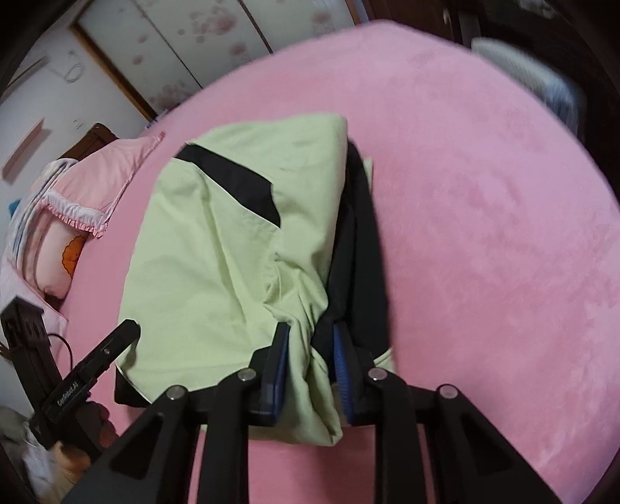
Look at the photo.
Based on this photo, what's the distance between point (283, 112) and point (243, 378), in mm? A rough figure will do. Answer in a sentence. The Euclidean distance from point (283, 112) to point (243, 378) measures 455 mm.
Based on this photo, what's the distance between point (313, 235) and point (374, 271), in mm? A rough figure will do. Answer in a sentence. The Euclidean distance from point (313, 235) to point (374, 271) measures 50 mm.
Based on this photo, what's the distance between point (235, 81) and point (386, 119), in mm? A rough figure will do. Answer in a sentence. The Euclidean distance from point (235, 81) to point (386, 119) measures 905 mm.
